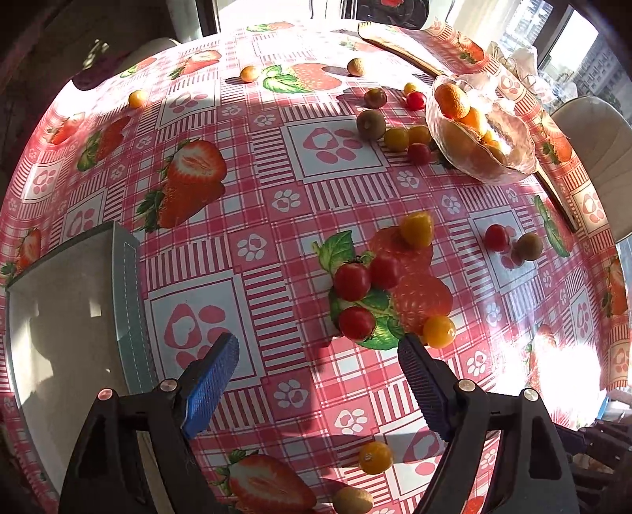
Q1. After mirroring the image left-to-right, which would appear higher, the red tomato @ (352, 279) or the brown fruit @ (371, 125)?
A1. the brown fruit

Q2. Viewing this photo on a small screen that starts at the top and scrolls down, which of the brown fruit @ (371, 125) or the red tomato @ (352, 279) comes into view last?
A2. the red tomato

